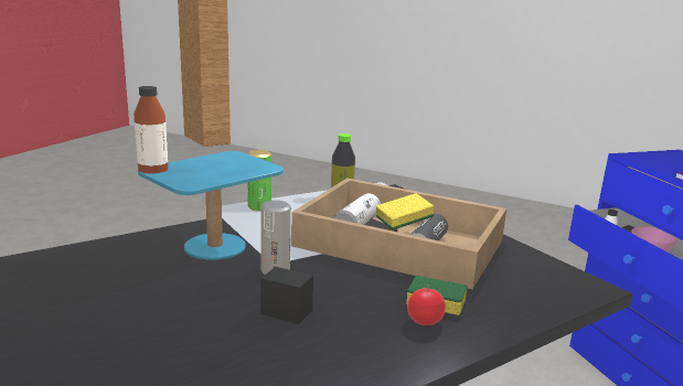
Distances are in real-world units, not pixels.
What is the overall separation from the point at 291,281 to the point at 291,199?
22.34 inches

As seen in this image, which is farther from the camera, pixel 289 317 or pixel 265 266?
pixel 265 266

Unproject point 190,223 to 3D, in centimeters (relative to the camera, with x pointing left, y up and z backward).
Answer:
(32.5, -6.6, -139.2)

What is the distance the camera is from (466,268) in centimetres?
114.0

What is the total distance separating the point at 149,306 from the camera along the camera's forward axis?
41.47 inches

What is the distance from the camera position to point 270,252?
1145 mm

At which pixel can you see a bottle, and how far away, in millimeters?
(150, 132), 1156 millimeters

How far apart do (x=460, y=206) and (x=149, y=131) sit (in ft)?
2.15

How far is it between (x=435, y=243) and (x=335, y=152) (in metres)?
0.43

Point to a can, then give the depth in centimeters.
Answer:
[275, 235], 113.4 centimeters

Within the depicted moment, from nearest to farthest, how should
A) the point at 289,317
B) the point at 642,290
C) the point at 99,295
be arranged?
the point at 289,317 → the point at 99,295 → the point at 642,290

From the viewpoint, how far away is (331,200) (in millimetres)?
1404

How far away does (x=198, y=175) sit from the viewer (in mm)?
1180

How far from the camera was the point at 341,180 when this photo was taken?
1.50 m

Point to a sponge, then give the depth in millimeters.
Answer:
(404, 211), 1301 millimeters

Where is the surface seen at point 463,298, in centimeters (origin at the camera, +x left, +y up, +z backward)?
(-21.1, -18.2, -107.6)

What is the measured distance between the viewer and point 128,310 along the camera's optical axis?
1.04 meters

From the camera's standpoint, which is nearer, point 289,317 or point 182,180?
point 289,317

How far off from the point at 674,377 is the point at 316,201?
4.117 feet

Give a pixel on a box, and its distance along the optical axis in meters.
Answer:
(286, 295), 1.006 meters

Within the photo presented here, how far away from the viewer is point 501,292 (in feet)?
3.74
